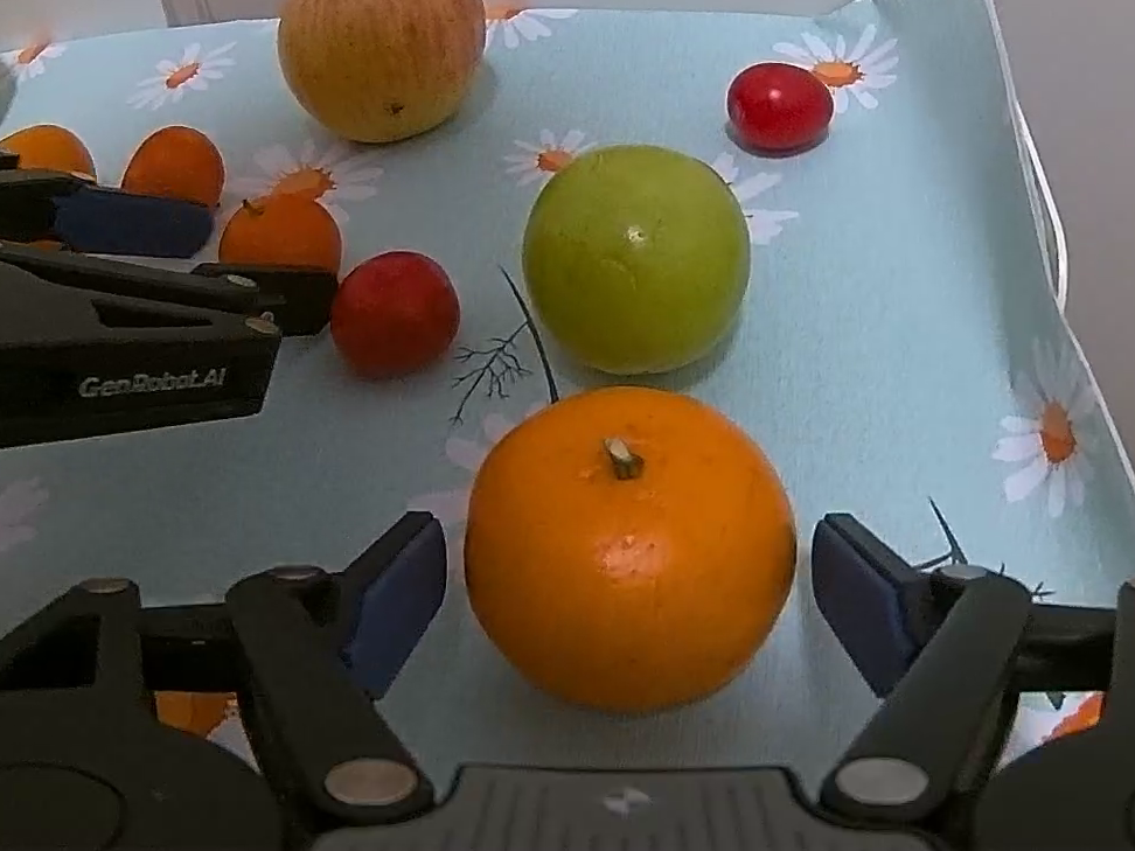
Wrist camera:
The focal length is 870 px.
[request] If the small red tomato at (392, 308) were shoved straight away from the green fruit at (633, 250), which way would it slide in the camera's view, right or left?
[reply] left
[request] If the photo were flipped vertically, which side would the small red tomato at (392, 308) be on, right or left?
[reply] left
